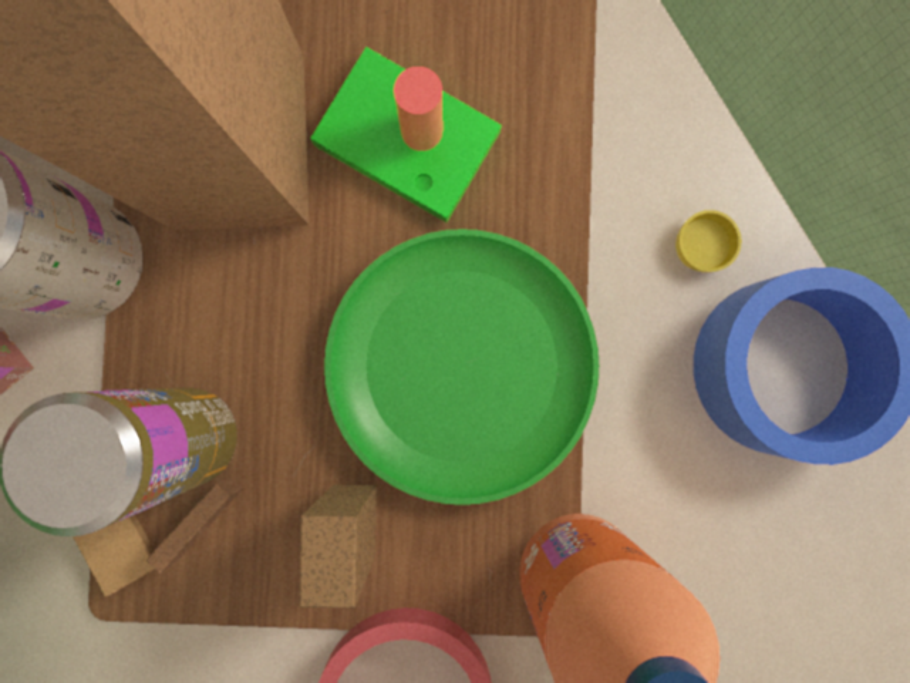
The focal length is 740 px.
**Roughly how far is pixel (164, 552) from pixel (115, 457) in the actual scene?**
0.125 m.

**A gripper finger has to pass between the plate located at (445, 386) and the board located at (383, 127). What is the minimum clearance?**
0.008 m.

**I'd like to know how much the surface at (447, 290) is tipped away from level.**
0°.

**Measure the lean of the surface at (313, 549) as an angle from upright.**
90°.

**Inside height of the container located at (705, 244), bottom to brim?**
0.011 m.

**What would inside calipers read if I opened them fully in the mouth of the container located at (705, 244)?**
0.031 m.

